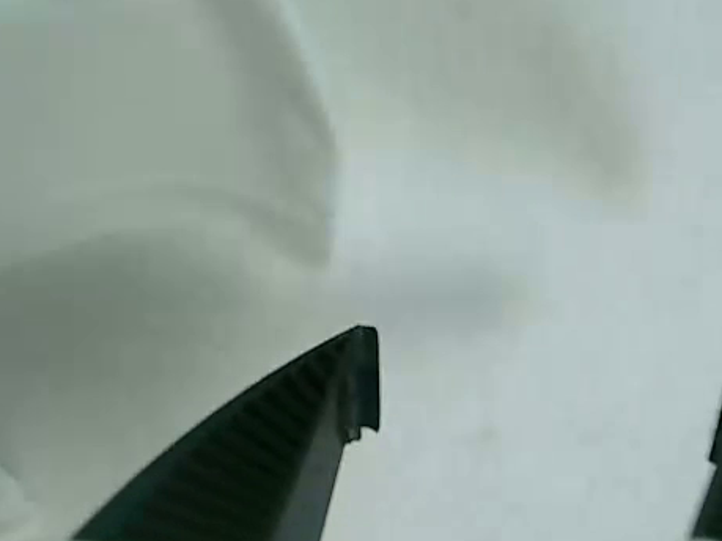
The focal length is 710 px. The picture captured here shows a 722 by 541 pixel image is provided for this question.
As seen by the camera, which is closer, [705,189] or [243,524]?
[243,524]

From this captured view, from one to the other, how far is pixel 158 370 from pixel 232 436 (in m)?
0.066

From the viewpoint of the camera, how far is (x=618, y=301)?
154 mm

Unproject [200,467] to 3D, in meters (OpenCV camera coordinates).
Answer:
(-0.021, 0.026, 0.096)

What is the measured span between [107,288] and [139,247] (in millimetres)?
12

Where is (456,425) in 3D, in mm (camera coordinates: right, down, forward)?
(22, 36, 163)

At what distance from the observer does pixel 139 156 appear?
148mm

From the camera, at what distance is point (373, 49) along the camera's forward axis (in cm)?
14.1

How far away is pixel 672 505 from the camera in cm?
16.7

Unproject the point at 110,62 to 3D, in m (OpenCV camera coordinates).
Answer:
(-0.049, -0.041, 0.143)

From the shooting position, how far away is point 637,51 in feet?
0.459

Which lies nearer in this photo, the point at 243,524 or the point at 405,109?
the point at 243,524

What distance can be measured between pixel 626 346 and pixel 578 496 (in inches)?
1.52

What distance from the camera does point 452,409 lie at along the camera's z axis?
0.162 metres

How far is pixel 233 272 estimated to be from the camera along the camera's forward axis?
15.6cm

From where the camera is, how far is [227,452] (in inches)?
3.91

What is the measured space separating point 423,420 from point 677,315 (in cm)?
6.2

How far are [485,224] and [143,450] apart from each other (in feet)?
0.305

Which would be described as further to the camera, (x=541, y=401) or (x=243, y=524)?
(x=541, y=401)

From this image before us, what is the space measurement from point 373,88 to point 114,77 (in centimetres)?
5.1

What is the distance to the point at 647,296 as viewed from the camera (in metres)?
0.153
